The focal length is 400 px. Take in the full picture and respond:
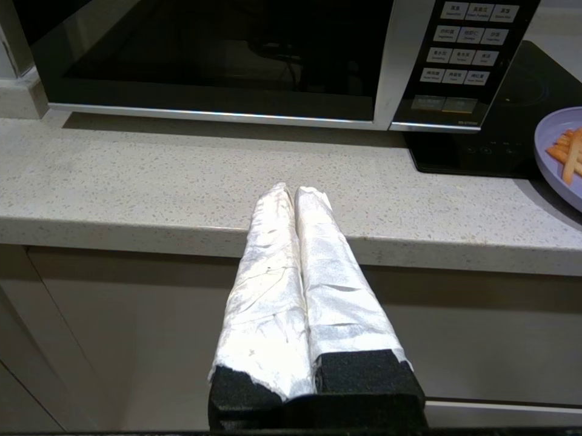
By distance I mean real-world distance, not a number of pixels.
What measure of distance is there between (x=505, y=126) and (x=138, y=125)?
0.44 m

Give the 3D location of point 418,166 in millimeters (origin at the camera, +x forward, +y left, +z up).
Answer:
(437, -133, 55)

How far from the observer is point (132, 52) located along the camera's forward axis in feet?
1.29

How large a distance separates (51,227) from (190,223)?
0.426 ft

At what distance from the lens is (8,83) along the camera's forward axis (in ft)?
1.44

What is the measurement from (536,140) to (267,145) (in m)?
0.28

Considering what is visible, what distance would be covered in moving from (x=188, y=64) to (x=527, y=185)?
1.225 feet

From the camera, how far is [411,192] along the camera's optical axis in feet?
1.35

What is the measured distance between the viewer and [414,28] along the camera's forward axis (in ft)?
1.23

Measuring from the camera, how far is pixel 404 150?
465mm

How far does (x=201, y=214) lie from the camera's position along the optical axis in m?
0.36

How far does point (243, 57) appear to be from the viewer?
394 millimetres

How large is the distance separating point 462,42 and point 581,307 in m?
0.30

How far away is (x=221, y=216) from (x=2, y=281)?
274mm

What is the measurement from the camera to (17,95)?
1.442 ft

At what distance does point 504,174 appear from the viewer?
44.3 cm

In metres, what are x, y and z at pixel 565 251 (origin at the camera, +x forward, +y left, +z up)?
(0.377, -0.243, -0.030)

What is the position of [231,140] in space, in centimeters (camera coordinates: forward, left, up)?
(44.8, 6.9, 8.8)
